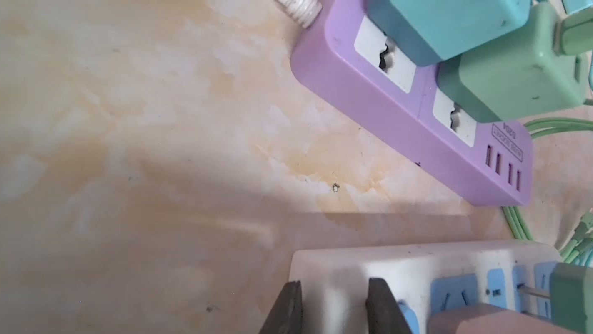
Is the purple power strip seen at (x=484, y=172) closer to the image's left edge than to its right edge?
Answer: no
Someone who gets it wrong says the purple power strip seen at (x=484, y=172) is on which side of the gripper in the camera view, right or left?
Answer: left
